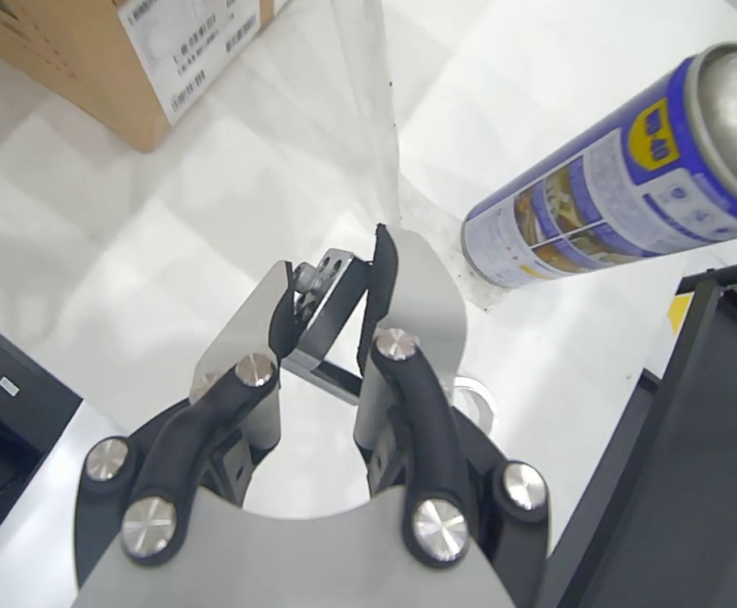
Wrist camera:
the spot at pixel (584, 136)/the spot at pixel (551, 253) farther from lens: spot at pixel (551, 253)
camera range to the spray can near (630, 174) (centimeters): 14.4
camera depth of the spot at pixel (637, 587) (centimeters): 45.2
